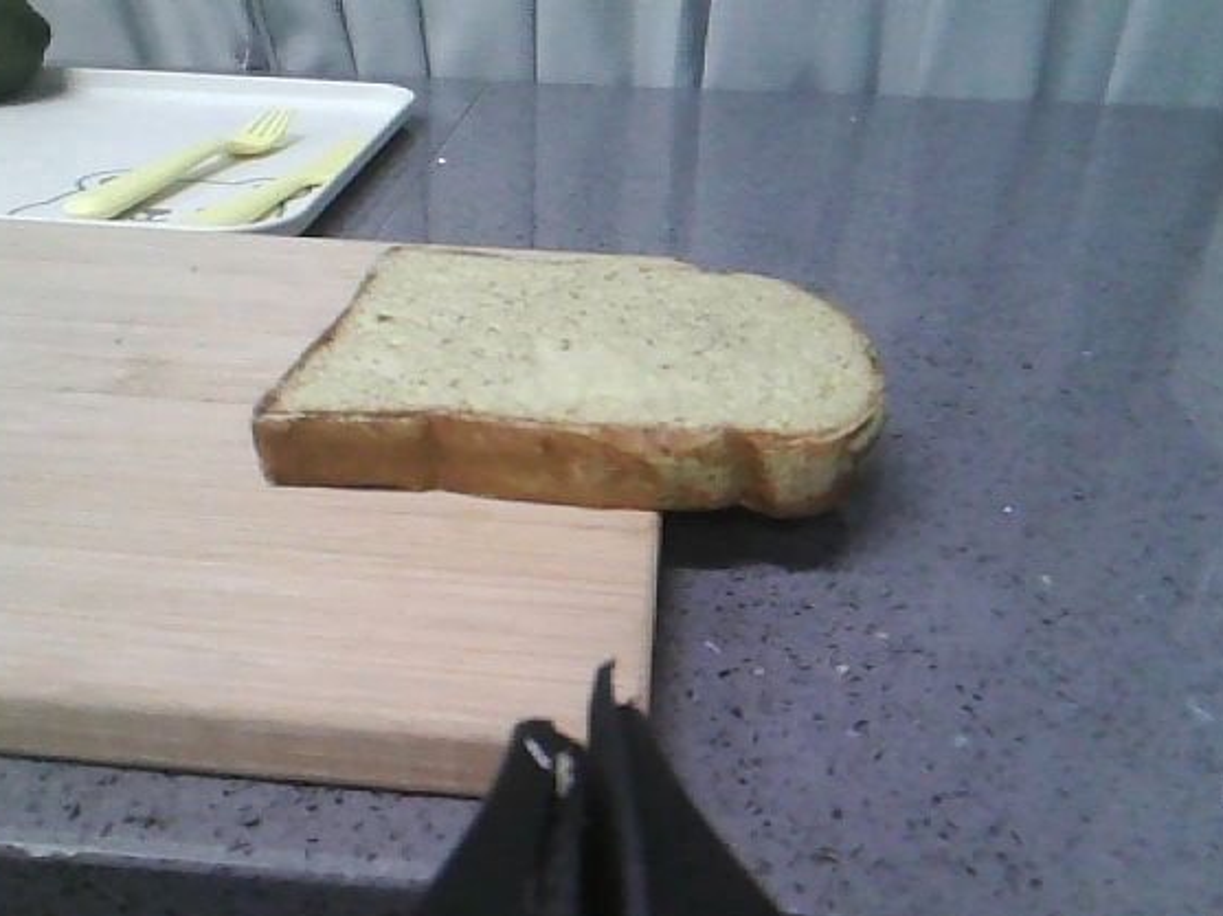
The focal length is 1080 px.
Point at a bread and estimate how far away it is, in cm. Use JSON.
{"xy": [569, 374], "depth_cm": 26.4}
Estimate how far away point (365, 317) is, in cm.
29.4
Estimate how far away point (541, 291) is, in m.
0.32
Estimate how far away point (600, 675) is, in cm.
19.0
